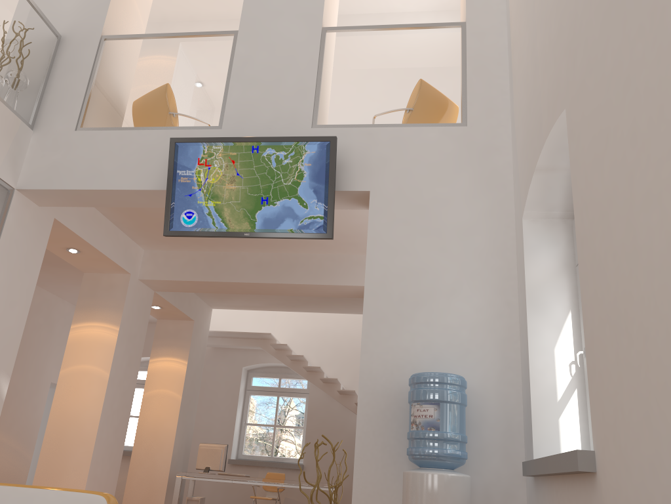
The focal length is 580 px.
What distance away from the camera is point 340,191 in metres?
4.72

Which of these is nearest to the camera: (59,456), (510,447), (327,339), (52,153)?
(510,447)

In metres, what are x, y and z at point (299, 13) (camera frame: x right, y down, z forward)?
(-0.34, -2.24, 5.47)

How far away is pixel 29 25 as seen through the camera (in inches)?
209

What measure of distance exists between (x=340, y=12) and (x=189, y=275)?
4285 mm

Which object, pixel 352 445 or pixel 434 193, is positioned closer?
pixel 434 193

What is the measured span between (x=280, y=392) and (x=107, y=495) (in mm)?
8008

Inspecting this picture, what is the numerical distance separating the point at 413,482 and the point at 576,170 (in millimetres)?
2025

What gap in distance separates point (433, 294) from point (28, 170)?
3744 millimetres

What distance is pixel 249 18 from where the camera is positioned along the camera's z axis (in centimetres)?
553

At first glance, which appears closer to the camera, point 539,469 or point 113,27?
point 539,469

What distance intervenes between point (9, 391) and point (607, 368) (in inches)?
362

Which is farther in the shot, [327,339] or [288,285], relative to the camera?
[327,339]

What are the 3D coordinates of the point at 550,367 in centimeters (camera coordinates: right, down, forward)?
(137, 74, 370)

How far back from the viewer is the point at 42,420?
418 inches

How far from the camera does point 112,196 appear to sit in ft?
16.9

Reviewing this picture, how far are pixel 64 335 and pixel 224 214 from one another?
707cm

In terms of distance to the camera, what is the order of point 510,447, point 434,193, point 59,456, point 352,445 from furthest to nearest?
1. point 352,445
2. point 59,456
3. point 434,193
4. point 510,447

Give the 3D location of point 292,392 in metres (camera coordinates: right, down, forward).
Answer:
(-0.81, 2.64, 10.91)

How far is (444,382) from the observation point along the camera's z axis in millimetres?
3625

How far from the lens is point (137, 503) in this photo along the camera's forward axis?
8.35m

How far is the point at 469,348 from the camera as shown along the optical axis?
162 inches

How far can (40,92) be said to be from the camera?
548 centimetres
